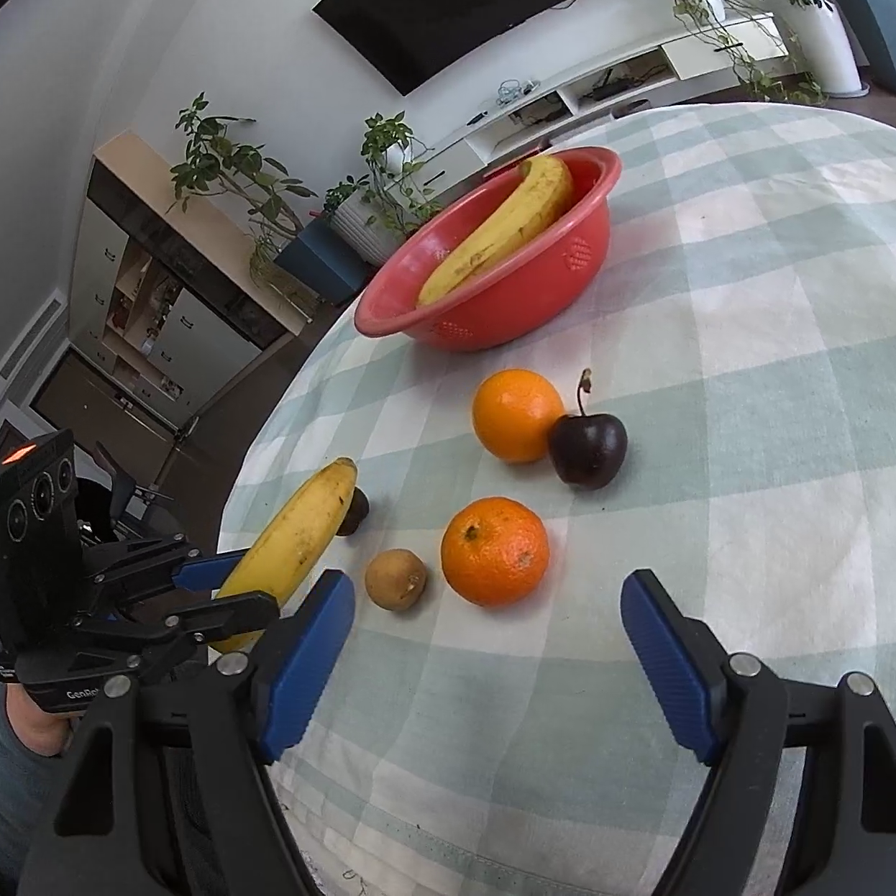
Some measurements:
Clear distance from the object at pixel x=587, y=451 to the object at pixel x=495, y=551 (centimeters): 1.7 centimetres
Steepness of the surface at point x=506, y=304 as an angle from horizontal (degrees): 66 deg
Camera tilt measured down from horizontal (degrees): 34 deg
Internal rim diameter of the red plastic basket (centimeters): 18.3 centimetres
